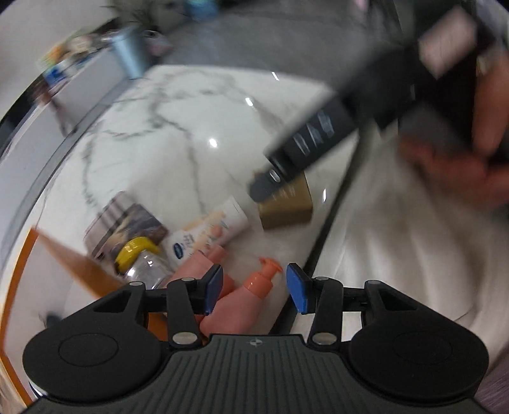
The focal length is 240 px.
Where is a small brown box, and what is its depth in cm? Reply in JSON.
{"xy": [290, 206], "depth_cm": 23.5}
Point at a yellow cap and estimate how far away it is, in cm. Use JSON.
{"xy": [133, 247], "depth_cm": 23.2}
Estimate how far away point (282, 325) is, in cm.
22.3
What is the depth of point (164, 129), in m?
0.391
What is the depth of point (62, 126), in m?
1.117
